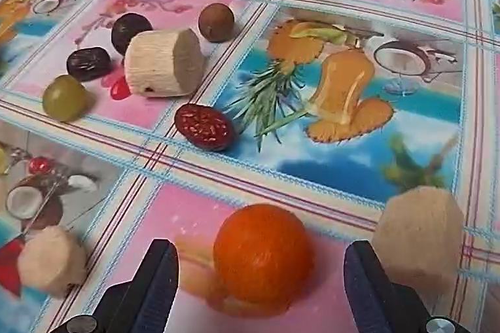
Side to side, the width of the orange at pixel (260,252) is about 1.3 inches.
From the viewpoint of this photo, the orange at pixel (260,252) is 4.9 inches away.
